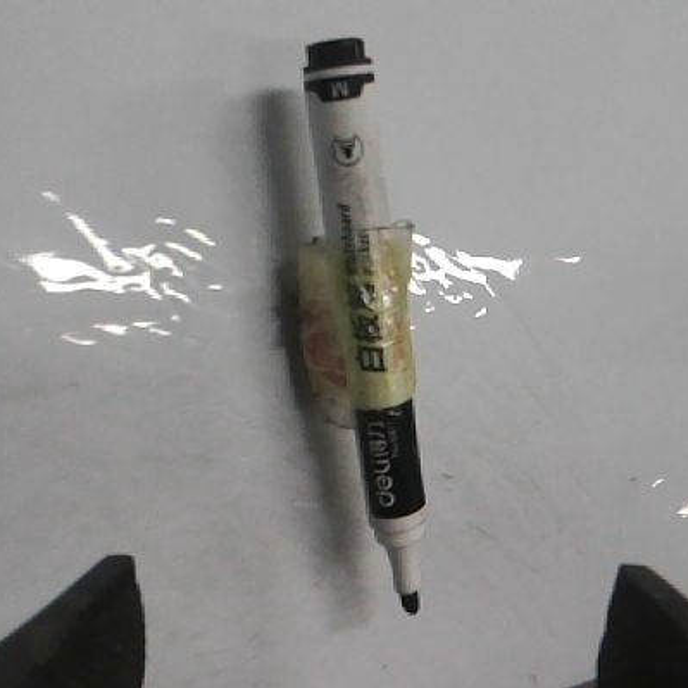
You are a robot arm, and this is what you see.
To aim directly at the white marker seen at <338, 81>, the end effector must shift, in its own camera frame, up.
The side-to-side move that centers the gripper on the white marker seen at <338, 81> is 0.7 cm left.
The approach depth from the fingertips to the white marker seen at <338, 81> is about 8.2 cm.
